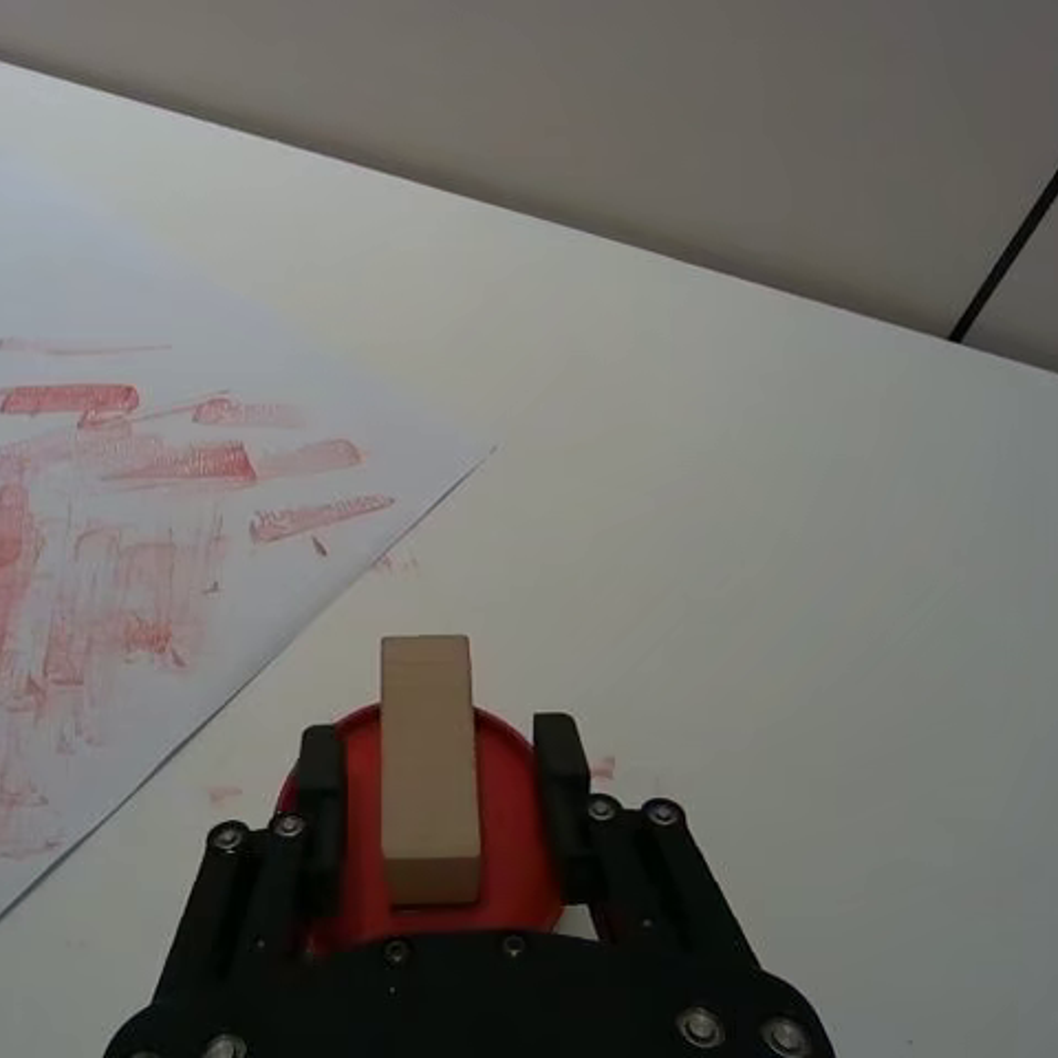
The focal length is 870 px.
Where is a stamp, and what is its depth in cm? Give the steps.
Position in the image: (430, 772)
Edges: (427, 635), (432, 904)
Span in the image = √((432 − 427)² + (904 − 635)²) = 269 px
Physical span ≈ 4.8 cm
Distance from the camera = focal length × physical span / span in the image = 870 × 4.8 / 269 = 15.5 cm
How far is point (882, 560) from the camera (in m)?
0.253
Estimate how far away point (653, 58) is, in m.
0.313
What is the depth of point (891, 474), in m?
0.273
